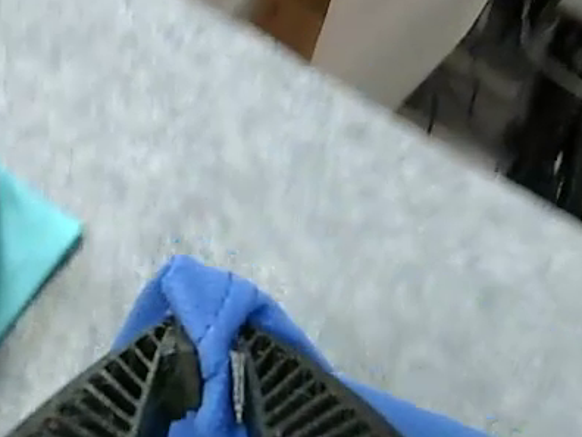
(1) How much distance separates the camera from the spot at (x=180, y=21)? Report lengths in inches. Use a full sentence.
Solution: Along the camera's viewing axis, the spot at (x=180, y=21) is 13.7 in out.
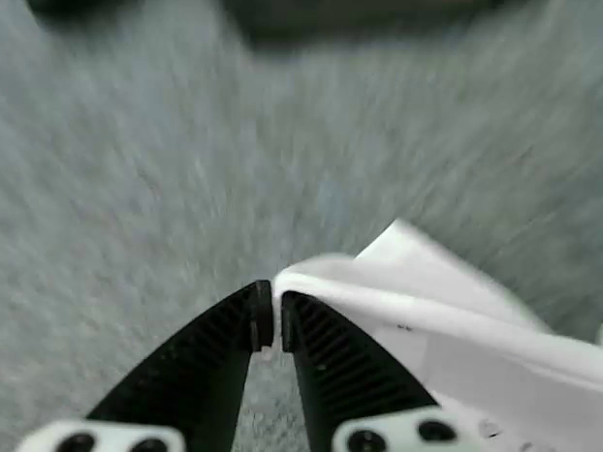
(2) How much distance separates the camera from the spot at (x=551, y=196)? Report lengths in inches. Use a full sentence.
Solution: Along the camera's viewing axis, the spot at (x=551, y=196) is 8.9 in out.
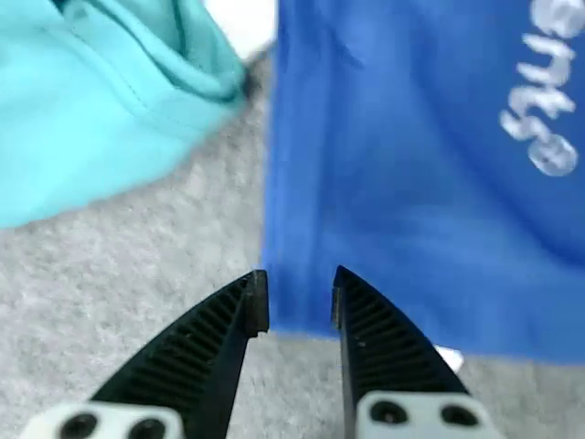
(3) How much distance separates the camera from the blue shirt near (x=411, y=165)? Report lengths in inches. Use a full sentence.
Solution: Along the camera's viewing axis, the blue shirt near (x=411, y=165) is 5.7 in out.
